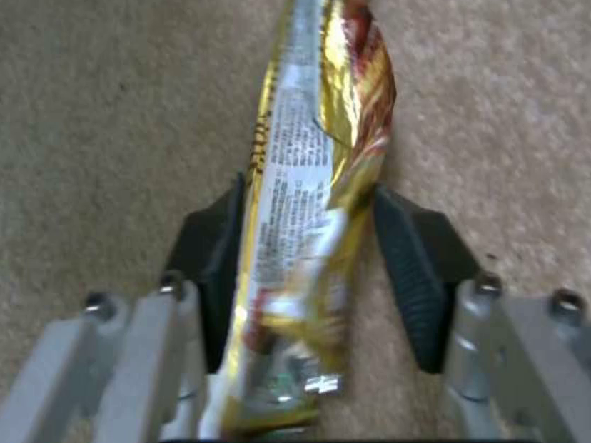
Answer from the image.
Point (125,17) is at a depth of 18 cm.
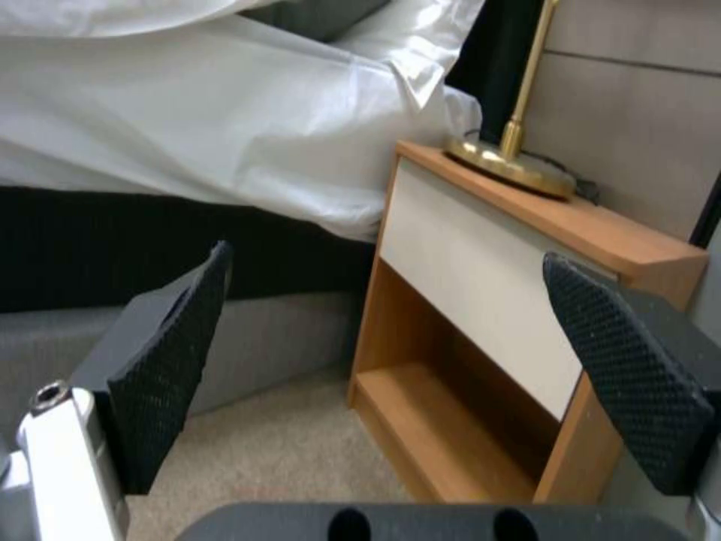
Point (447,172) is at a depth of 49 cm.
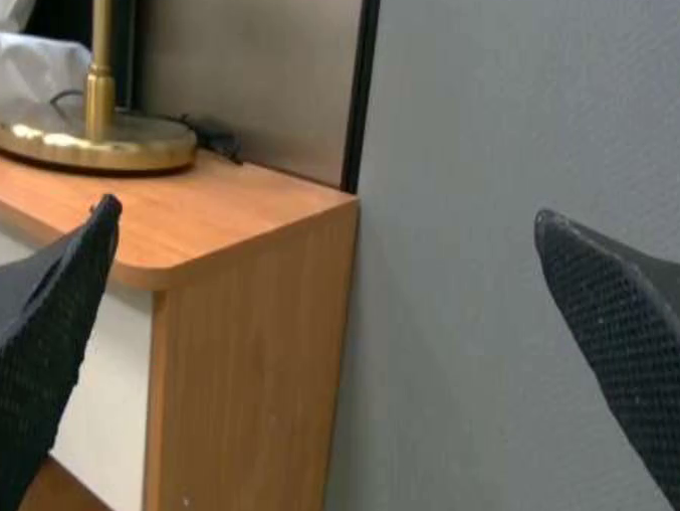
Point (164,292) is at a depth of 28 cm.
